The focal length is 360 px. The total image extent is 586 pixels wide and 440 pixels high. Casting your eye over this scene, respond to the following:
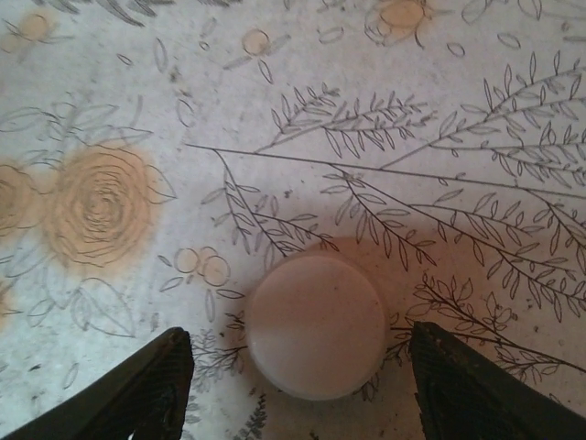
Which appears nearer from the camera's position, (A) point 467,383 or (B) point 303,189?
(A) point 467,383

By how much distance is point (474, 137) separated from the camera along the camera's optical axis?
0.347 ft

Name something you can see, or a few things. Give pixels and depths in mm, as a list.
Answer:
- white cap [316,325]: 93 mm
- tablecloth [412,138]: 108 mm

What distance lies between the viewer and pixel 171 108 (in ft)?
0.400

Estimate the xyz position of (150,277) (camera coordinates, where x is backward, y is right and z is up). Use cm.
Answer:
(-11.5, -4.6, -1.7)

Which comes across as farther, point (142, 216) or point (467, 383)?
point (142, 216)

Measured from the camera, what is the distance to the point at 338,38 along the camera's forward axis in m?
0.116

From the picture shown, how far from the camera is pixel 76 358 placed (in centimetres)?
11.5

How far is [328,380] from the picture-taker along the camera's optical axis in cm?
9.0

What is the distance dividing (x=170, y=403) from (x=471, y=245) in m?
0.090

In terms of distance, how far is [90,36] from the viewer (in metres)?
0.131

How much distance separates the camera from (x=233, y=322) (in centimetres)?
10.9

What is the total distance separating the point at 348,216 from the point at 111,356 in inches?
3.44

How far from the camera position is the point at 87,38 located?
131 mm

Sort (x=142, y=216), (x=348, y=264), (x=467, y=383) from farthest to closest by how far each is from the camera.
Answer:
1. (x=142, y=216)
2. (x=348, y=264)
3. (x=467, y=383)

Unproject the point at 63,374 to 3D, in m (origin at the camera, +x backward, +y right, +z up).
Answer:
(-0.115, -0.075, -0.049)

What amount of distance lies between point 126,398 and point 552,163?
0.398 ft

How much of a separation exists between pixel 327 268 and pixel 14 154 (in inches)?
4.79
